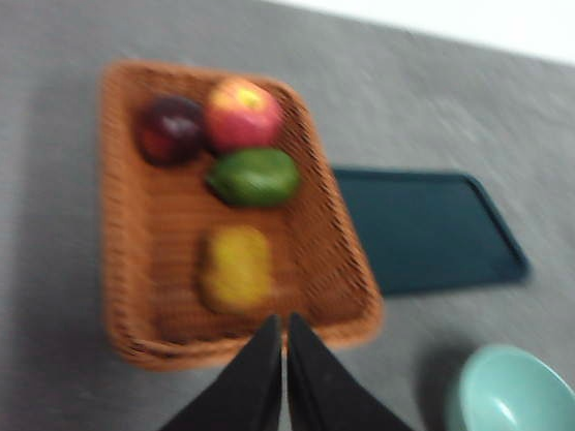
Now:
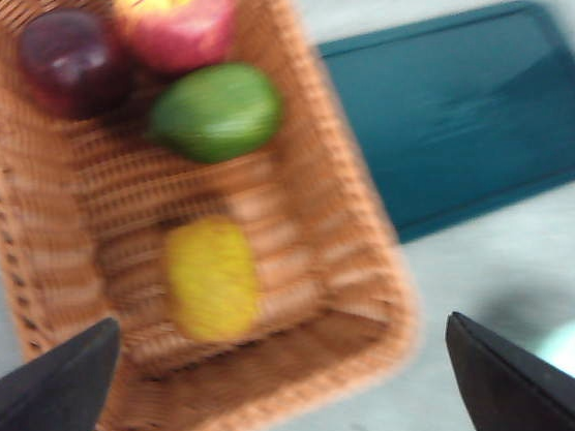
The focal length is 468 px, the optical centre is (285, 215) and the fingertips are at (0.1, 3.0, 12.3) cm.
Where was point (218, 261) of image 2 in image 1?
[250, 247]
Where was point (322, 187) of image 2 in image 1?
[319, 232]
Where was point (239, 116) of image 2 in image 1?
[275, 175]
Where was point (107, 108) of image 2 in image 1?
[181, 163]
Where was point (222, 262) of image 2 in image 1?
[252, 248]
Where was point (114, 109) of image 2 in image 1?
[184, 167]
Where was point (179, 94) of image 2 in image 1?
[238, 156]
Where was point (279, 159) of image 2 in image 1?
[289, 219]
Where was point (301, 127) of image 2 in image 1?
[310, 195]
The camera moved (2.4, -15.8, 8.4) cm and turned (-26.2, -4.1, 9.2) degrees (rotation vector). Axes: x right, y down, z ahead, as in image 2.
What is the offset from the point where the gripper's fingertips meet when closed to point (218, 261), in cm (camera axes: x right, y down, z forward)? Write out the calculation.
Same point in image 1: (250, 247)
Lens distortion: small
Corrected for the turn = (250, 247) rotated by (26.2, 4.1, -9.2) degrees = (270, 27)
Disparity in y = 27 - 261 = -234 px
Pixels from centre = 27 - 215 = -188 px
Depth = (focal length * move down - pixels from centre * move ahead) / disparity = (468 * (-15.8) - (-188) * 8.4) / (-234) = (-7394.4 - (-1579.2)) / (-234) = -5815.2 / (-234) = 24.9 cm
Right of the camera = (x - centre x) * depth / focal length = (218 - 285) * 24.9 / 468 = -3.6 cm
Down from the camera = (y - centre y) * depth / focal length = (261 - 215) * 24.9 / 468 = 2.4 cm
Offset = (right, down, depth) - fingertips = (-3.6, 2.4, 24.9) - (0.1, 3.0, 12.3) = (-3.7, -0.6, 12.6) cm
Would the fingertips close on that exact spot? no
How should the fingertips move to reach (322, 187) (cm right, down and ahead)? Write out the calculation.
Same point in image 1: (319, 232)
Lens distortion: small
Corrected for the turn = (319, 232) rotated by (26.2, 4.1, -9.2) degrees = (342, -4)
Disparity in y = -4 - 187 = -191 px
Pixels from centre = -4 - 215 = -219 px
Depth = (focal length * move down - pixels from centre * move ahead) / disparity = (468 * (-15.8) - (-219) * 8.4) / (-191) = (-7394.4 - (-1839.6)) / (-191) = -5554.8 / (-191) = 29.1 cm
Right of the camera = (x - centre x) * depth / focal length = (322 - 285) * 29.1 / 468 = 2.3 cm
Down from the camera = (y - centre y) * depth / focal length = (187 - 215) * 29.1 / 468 = -1.7 cm
Offset = (right, down, depth) - fingertips = (2.3, -1.7, 29.1) - (0.1, 3.0, 12.3) = (2.2, -4.7, 16.8) cm
Would the fingertips close on that exact spot? no
